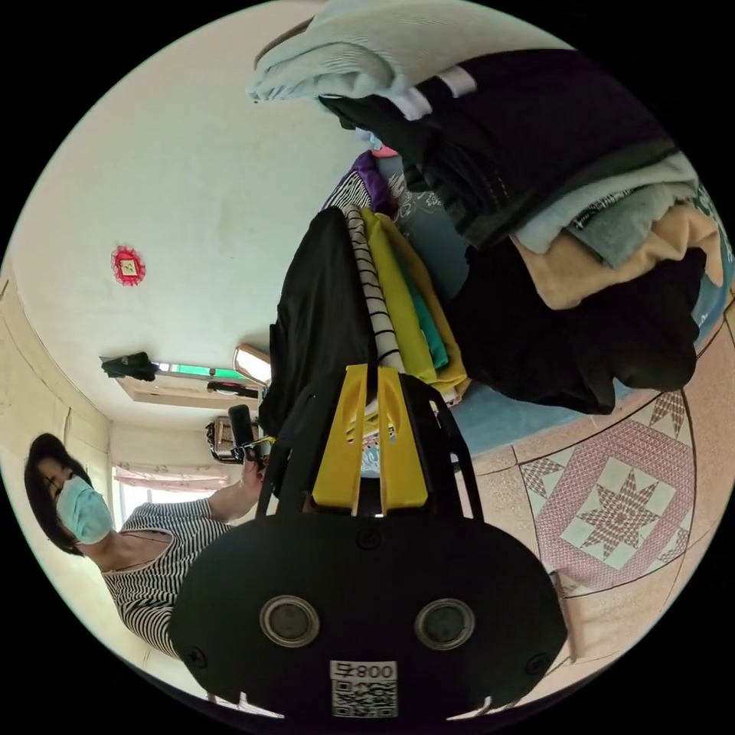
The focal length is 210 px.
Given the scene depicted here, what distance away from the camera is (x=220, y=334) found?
4.990 feet

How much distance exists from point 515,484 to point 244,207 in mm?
1804

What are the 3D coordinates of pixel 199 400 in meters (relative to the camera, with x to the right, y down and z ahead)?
(-2.531, 0.388, 2.582)

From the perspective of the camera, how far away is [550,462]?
61.3 centimetres

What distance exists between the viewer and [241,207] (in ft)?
2.503

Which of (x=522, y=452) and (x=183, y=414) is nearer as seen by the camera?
(x=522, y=452)

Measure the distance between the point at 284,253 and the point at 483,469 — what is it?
5.134 feet

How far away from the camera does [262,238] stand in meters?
0.965

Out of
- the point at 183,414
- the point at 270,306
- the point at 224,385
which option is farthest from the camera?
the point at 183,414

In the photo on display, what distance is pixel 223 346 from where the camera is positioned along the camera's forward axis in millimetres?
1655

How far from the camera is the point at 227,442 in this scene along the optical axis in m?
2.817

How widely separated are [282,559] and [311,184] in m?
1.236

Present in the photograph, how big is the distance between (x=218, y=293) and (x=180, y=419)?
3.005m

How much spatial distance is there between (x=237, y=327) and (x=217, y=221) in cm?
88.1

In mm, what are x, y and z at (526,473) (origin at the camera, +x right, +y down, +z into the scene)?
(647, 412, 692)

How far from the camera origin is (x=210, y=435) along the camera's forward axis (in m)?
2.790

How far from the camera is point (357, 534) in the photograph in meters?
0.046

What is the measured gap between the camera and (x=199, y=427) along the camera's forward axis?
3.131 meters

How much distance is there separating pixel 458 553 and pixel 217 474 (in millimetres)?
4571

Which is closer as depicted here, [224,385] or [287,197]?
[287,197]

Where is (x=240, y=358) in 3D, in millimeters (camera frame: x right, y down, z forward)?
(-1198, -140, 1780)

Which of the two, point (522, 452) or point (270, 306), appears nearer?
point (522, 452)

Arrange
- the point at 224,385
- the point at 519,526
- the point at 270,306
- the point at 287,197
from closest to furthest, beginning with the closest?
the point at 519,526 < the point at 287,197 < the point at 270,306 < the point at 224,385
